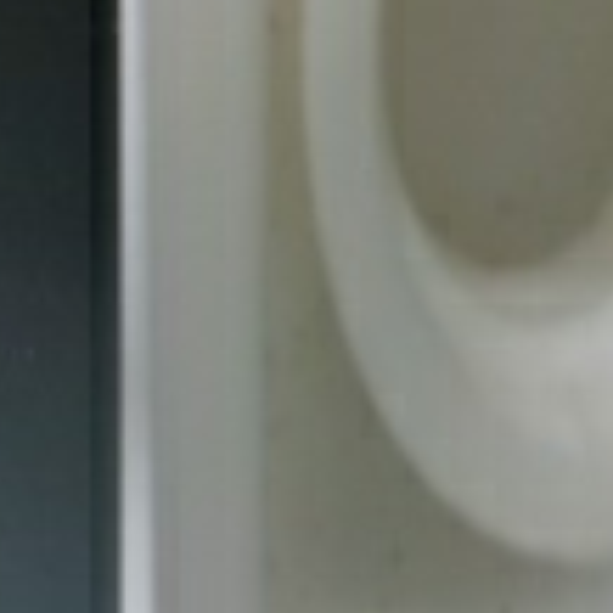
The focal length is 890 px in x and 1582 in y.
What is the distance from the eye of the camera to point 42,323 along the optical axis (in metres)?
0.121

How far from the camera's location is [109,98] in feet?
0.379

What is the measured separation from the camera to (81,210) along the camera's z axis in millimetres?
118

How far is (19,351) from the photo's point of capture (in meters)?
0.122

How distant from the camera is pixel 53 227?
119mm

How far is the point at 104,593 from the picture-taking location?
4.91 inches

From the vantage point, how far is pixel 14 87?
0.117 meters

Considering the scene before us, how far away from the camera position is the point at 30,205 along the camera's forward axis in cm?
11.9
